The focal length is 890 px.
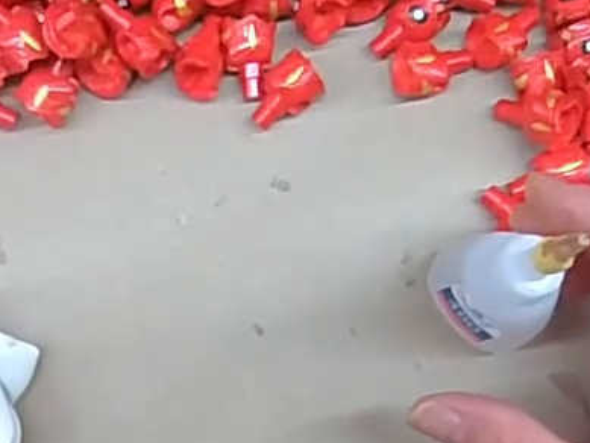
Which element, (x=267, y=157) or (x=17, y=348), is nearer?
(x=17, y=348)

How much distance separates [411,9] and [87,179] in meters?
0.12

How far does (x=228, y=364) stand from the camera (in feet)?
0.90

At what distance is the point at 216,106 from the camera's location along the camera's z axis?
0.958 feet

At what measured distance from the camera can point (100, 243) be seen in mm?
282

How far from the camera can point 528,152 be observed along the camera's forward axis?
29.3 cm

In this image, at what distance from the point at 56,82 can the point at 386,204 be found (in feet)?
0.36

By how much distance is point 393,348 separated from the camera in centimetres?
28.0

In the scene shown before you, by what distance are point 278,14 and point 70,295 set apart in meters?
0.11

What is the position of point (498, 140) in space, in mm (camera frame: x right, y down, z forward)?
(66, -26, 295)

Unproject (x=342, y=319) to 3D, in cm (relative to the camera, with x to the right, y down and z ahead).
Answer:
(1.5, 3.1, 28.0)

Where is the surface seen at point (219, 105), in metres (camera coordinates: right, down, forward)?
(-0.025, -0.038, 0.292)

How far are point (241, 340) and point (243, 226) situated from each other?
0.04 meters

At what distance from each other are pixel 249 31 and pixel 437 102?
2.58 inches

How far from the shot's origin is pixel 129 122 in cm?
29.1

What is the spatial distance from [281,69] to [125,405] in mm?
117

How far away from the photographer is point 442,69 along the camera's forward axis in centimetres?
28.9

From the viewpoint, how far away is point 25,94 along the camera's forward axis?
0.28m

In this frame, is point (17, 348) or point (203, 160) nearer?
point (17, 348)

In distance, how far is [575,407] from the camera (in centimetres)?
28.1
